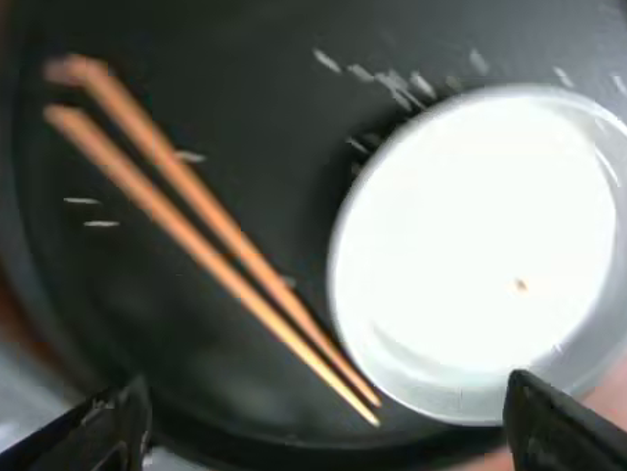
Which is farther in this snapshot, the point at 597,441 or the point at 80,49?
the point at 80,49

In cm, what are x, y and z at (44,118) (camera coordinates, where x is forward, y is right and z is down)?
(21.6, -12.7, -5.5)

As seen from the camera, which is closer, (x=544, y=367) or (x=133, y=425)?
(x=133, y=425)

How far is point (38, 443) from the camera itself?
6.6 centimetres

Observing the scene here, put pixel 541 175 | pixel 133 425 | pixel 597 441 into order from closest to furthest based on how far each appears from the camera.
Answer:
pixel 597 441 → pixel 133 425 → pixel 541 175

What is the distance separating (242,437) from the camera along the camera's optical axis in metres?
0.273

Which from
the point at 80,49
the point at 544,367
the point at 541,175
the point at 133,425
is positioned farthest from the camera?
the point at 544,367

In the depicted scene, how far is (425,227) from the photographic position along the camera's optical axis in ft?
0.805

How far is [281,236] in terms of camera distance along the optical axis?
24.2 centimetres

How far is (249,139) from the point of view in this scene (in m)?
0.228

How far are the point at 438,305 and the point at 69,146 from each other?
0.211m

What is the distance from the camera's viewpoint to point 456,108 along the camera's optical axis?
21.5cm

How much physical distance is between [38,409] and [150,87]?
161mm

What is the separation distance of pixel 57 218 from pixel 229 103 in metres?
0.104

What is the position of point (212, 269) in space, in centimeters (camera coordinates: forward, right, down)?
(24.1, -5.3, 1.8)

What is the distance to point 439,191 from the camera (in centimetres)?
24.0

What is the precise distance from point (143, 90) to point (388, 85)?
0.119 metres

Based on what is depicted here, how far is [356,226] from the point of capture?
0.764 ft

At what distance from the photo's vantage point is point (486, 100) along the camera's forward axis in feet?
0.704

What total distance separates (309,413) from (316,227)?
11.7cm

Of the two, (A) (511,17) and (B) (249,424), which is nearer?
(A) (511,17)

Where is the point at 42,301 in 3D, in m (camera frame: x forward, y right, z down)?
(0.235, -0.139, 0.034)

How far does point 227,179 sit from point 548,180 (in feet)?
0.570
